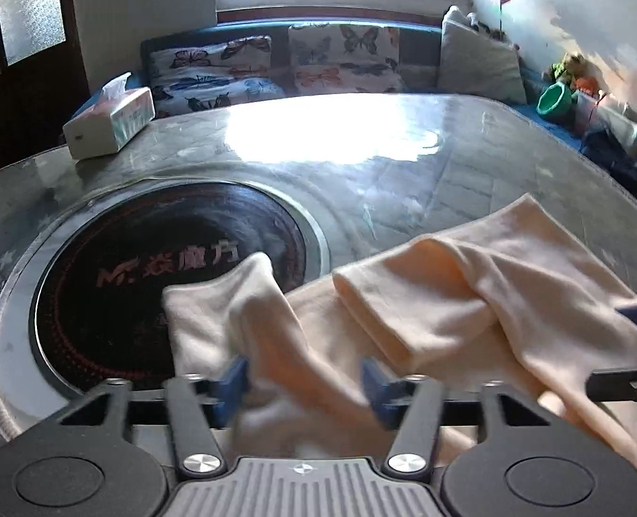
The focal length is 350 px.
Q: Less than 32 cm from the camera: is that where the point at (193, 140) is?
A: no
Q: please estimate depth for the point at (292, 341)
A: 15.1 cm
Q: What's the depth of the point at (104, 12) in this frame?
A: 126.5 cm
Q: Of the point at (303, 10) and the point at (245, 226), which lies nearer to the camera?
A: the point at (245, 226)
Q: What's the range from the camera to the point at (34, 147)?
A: 163.9 cm
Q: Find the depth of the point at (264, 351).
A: 15.2 cm
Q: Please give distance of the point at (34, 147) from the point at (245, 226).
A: 234.1 cm
